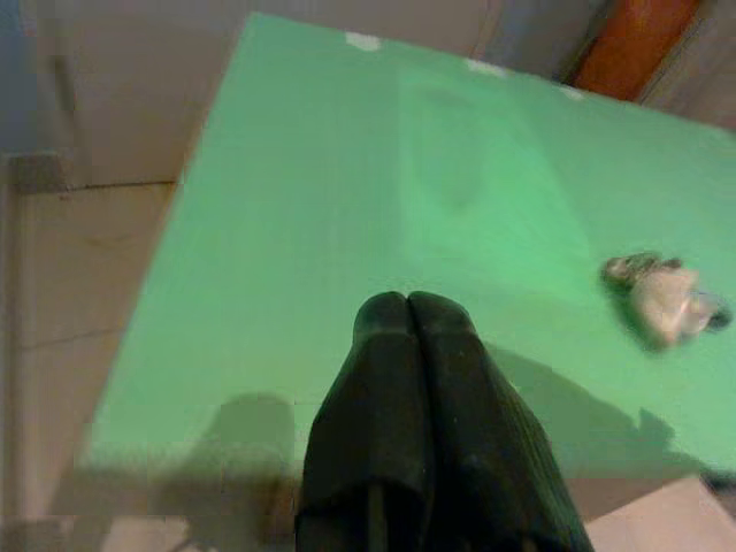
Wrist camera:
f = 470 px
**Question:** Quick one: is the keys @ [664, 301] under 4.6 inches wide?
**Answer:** Yep

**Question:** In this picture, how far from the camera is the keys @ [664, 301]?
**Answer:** Its depth is about 10.0 inches.

